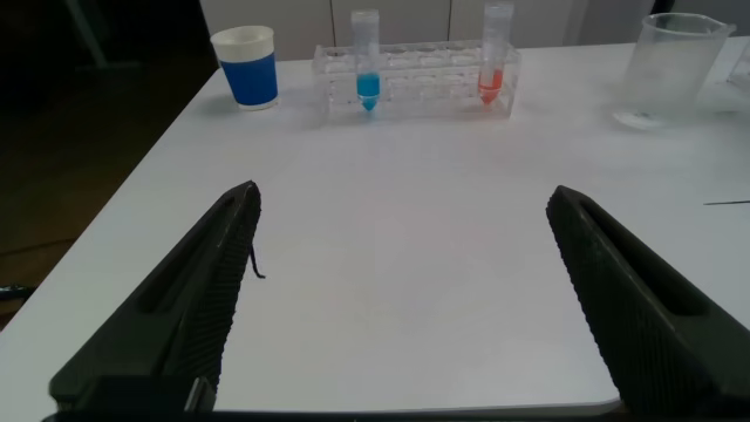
Input: Teleop here, how wide is the white-and-blue paper cup so I can set the jaws?
(1) 99 millimetres (2) 155 millimetres (3) 244 millimetres (4) 63 millimetres
Output: 4
Input: Before I go further, how long is the white-and-blue paper cup?
(1) 61 millimetres (2) 181 millimetres (3) 312 millimetres (4) 105 millimetres
Output: 4
Input: Estimate the true distance between the blue test tube located at (366, 18) and the white-and-blue paper cup located at (243, 42).
(1) 304 millimetres (2) 151 millimetres
Output: 2
